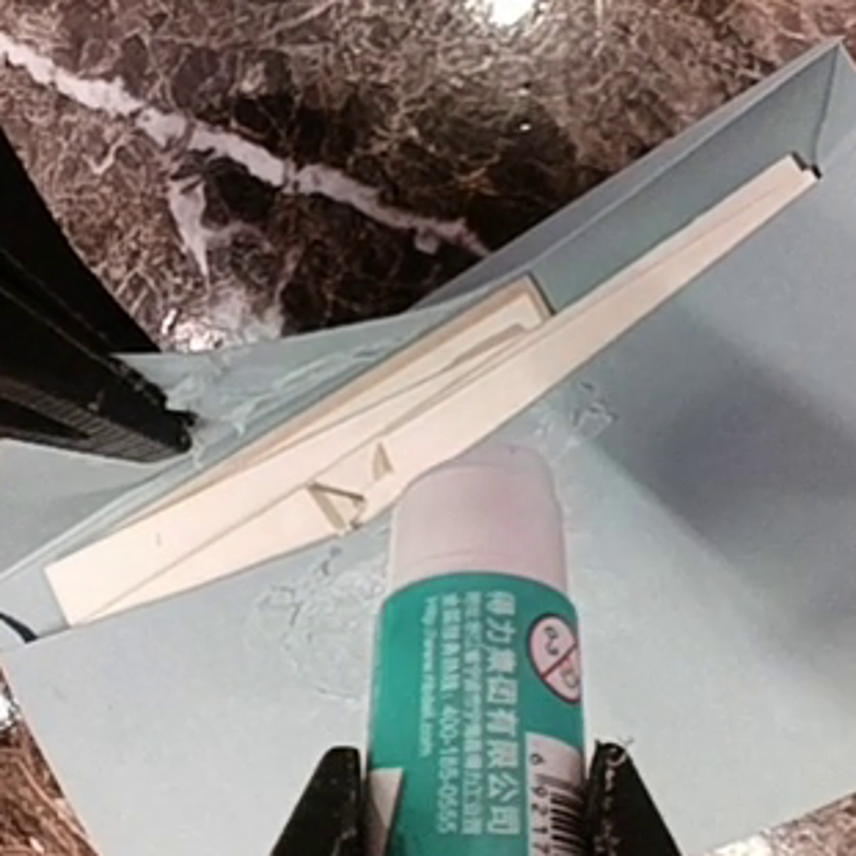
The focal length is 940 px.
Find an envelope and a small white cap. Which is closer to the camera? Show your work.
Envelope: at (840, 540), depth ~ 13.8 cm
Small white cap: at (480, 513), depth ~ 10.4 cm
Compare the depths: 10.4 < 13.8
Answer: small white cap
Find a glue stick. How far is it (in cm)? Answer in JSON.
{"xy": [480, 747], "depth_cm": 8.1}
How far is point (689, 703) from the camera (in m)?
0.15
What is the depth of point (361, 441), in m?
0.17
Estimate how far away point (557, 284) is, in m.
0.15
